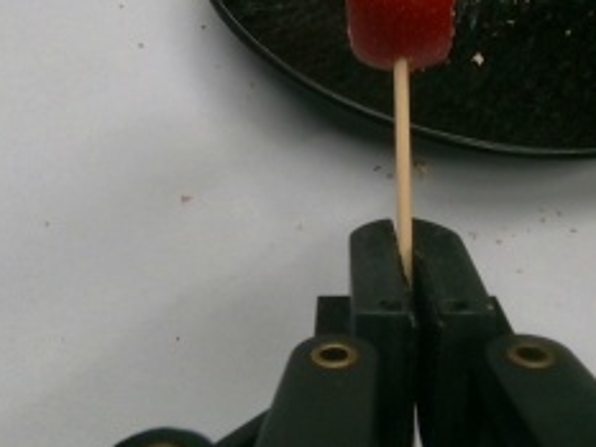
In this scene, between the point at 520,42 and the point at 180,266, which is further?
the point at 520,42

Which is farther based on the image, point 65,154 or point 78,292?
point 65,154

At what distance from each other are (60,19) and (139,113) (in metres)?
0.057

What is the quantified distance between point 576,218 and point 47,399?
0.151 metres

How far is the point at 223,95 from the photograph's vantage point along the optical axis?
7.34 inches

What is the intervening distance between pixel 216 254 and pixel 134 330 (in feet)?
0.094

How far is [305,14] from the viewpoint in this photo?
190mm

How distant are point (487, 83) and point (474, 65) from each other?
1.0 centimetres

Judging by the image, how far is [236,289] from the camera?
0.147 meters

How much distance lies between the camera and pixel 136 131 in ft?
0.580

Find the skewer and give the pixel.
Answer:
(402,146)

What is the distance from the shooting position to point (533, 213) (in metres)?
0.162

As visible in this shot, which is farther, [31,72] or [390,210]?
[31,72]

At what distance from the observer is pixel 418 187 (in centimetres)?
16.7

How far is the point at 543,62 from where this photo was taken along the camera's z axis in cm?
18.7

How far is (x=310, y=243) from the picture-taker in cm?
15.5

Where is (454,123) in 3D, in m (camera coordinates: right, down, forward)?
(0.044, -0.028, 0.154)

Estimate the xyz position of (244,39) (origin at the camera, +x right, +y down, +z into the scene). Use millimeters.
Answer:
(-15, -55, 167)
